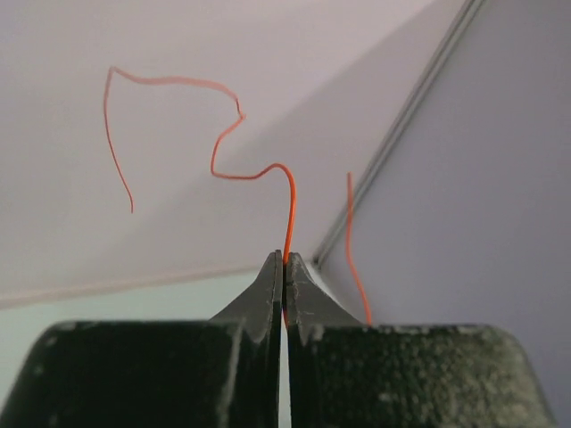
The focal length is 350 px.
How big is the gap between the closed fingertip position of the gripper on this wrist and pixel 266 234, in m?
0.817

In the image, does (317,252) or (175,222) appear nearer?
(175,222)

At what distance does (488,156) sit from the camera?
2.570 ft

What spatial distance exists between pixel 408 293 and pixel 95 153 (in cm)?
81.3

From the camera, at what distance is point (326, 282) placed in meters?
1.135

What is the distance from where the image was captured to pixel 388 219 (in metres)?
0.993

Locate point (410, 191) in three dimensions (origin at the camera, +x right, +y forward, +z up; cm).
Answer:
(33.0, 93.7, 6.9)

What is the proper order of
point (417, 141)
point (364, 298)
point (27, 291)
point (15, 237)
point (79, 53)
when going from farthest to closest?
point (364, 298), point (417, 141), point (27, 291), point (15, 237), point (79, 53)

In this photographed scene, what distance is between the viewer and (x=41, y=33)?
0.441 m

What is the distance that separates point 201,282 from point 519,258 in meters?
0.743

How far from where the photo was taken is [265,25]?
0.582m

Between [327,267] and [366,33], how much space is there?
72.6cm

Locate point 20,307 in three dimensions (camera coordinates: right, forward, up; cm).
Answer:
(-52.0, 66.8, -17.5)

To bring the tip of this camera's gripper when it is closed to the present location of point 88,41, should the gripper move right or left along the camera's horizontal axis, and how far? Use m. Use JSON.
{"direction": "left", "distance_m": 0.271}

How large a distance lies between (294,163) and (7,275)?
0.619 meters

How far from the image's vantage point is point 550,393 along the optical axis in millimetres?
707

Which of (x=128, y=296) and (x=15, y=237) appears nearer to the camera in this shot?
(x=15, y=237)

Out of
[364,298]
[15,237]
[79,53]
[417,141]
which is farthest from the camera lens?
[364,298]

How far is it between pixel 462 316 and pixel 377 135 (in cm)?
50.5

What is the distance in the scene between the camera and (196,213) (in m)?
0.781

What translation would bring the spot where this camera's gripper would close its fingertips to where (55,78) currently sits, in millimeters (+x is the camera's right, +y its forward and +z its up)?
(-322, 331, 211)

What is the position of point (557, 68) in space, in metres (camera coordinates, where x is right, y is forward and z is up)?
(0.527, 0.678, 0.292)

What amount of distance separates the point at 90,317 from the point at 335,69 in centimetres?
71.7

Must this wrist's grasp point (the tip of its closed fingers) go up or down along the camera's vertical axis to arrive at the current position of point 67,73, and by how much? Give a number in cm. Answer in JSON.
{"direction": "up", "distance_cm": 21.9}

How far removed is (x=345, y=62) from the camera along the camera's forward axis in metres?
0.721

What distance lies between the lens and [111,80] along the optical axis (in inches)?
20.36

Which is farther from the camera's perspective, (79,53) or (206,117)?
(206,117)
